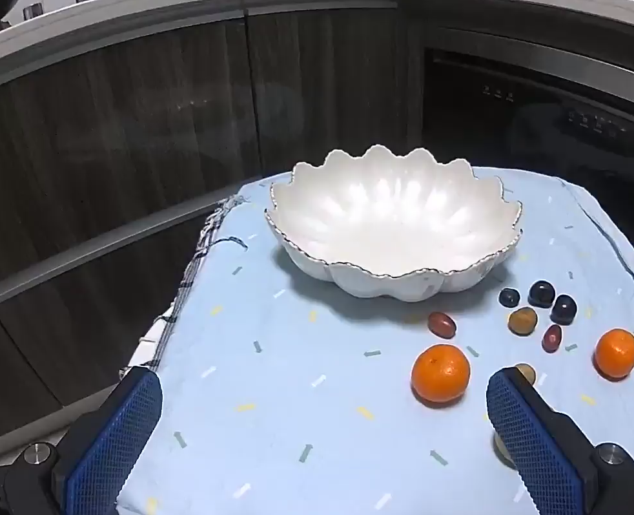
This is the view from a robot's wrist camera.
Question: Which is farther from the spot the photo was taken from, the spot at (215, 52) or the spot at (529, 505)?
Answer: spot at (215, 52)

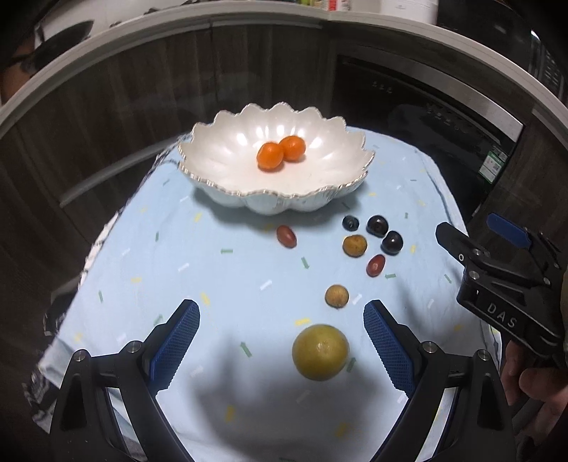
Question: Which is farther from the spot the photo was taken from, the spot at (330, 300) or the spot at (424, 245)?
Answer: spot at (424, 245)

